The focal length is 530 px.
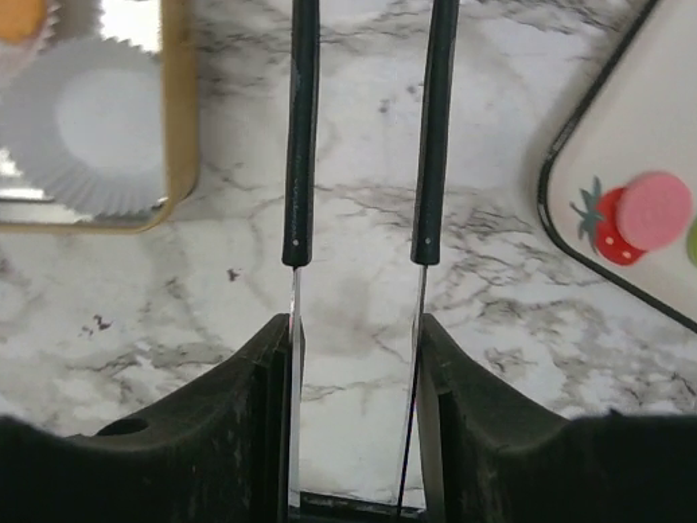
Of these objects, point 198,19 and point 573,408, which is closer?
point 198,19

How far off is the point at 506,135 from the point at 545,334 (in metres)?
0.127

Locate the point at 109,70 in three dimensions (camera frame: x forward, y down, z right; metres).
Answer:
(0.239, -0.085, -0.106)

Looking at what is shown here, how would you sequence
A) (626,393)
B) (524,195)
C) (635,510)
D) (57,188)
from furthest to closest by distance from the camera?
(626,393), (524,195), (57,188), (635,510)

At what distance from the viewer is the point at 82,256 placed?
288mm

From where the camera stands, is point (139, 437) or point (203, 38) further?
point (203, 38)

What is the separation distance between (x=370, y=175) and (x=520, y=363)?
154mm

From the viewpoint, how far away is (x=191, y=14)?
0.240m

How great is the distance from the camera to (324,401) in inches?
12.91

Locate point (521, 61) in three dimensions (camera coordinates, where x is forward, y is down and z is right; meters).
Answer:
(0.267, -0.104, 0.090)

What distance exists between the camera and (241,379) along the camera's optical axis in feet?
0.313

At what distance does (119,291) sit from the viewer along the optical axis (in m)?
0.296

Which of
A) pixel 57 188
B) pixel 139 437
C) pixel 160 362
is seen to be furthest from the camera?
pixel 160 362

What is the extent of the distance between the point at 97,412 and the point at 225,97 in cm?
20.0

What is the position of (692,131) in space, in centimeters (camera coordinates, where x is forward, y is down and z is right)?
(28.1, -7.3, 19.2)

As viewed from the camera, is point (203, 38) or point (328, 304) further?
point (328, 304)

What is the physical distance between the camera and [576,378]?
13.18 inches

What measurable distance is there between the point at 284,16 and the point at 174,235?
0.126m

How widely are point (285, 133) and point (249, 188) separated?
0.035m

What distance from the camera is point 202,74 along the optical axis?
0.260 metres

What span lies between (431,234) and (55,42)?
202 mm

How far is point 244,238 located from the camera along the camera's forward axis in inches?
11.41

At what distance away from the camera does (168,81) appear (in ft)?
0.694
